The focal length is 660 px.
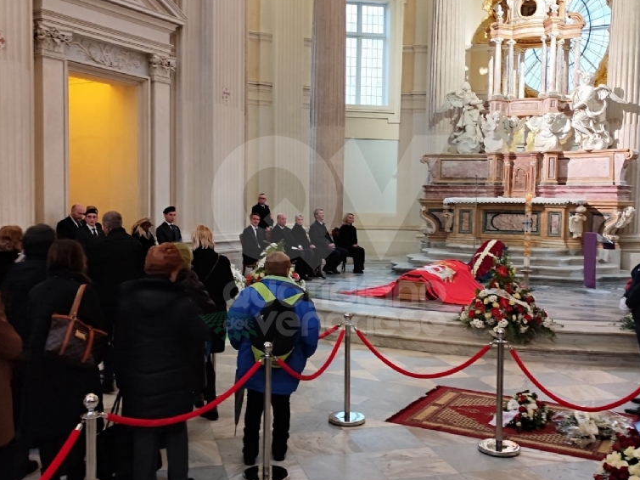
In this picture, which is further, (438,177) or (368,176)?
(368,176)

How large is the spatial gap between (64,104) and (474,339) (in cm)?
691

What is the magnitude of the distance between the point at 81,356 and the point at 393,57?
63.3 ft

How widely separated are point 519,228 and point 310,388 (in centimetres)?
907

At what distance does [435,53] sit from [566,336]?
11.7 m

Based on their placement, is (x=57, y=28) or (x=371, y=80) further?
(x=371, y=80)

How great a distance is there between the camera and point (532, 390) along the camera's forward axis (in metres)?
6.84

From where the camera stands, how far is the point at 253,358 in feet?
16.4

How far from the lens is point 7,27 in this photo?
8.94 metres

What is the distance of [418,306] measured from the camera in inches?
399

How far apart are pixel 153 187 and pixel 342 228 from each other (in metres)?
5.15

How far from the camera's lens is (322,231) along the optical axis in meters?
14.2

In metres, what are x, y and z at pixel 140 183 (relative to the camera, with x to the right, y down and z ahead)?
(-3.25, -1.01, 11.91)

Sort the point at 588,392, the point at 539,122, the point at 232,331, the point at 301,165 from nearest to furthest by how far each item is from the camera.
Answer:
the point at 232,331, the point at 588,392, the point at 539,122, the point at 301,165

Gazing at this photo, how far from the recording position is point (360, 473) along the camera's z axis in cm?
484

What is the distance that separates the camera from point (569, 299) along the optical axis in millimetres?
11424

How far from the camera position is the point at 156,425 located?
12.5ft

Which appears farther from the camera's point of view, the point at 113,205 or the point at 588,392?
the point at 113,205

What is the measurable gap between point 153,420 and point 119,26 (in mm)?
8699

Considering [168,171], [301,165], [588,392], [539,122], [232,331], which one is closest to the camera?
[232,331]

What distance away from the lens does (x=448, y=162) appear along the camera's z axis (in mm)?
15981

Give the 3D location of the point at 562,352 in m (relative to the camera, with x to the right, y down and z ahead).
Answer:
(3.07, 1.43, 8.28)

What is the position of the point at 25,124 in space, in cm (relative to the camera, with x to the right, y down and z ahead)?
(-414, -163, 926)
